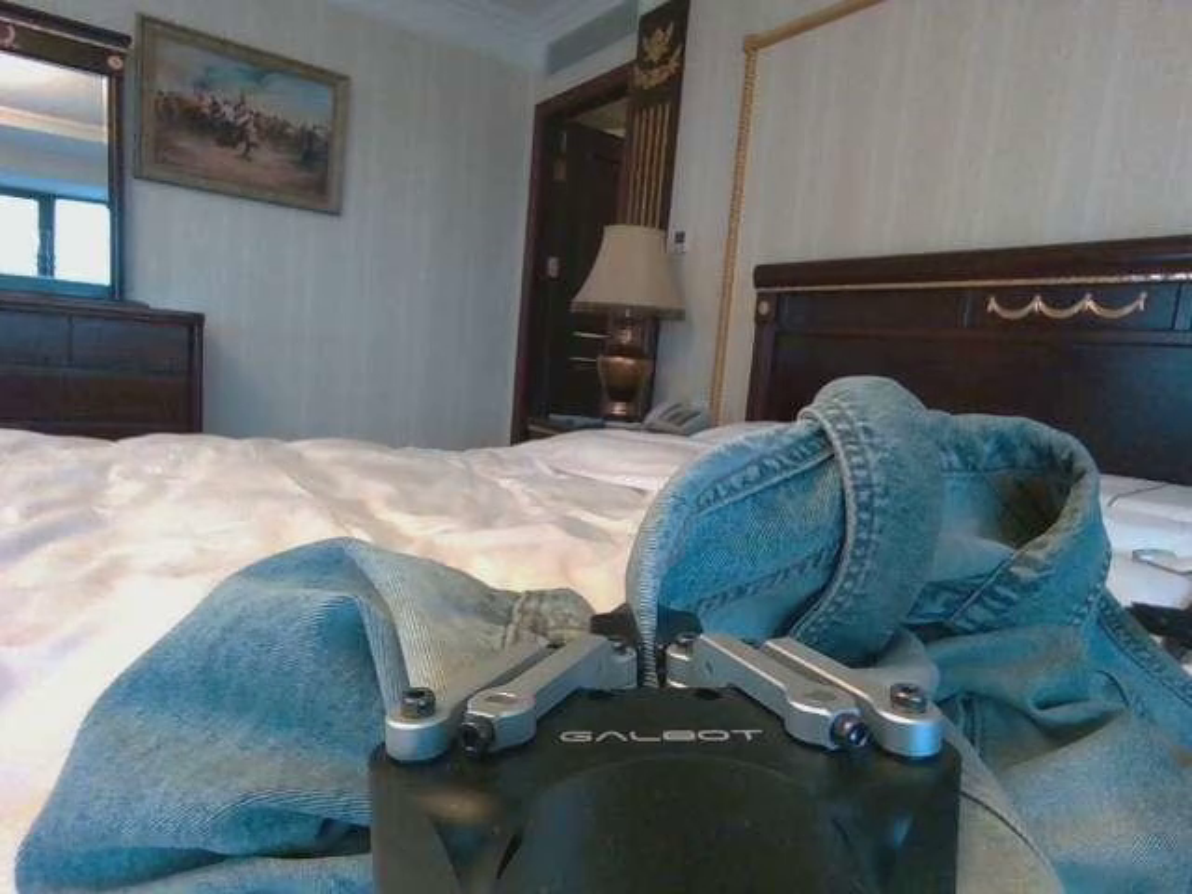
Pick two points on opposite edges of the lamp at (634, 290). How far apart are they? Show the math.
Actual size ~ 59.0 cm
Edge pixels: (599, 379), (658, 230)
Size in the image = sqrt((658 - 599)**2 + (379 - 230)**2) = 160 px
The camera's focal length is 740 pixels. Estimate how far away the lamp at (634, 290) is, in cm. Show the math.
Depth = focal length * actual size / size in the image = 740 * 59.0 / 160 = 272.9 cm
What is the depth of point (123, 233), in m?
2.888
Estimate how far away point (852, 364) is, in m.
2.197
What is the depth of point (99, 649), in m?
0.472
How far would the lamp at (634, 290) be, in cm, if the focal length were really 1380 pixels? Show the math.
Depth = focal length * actual size / size in the image = 1380 * 59.0 / 160 = 508.9 cm
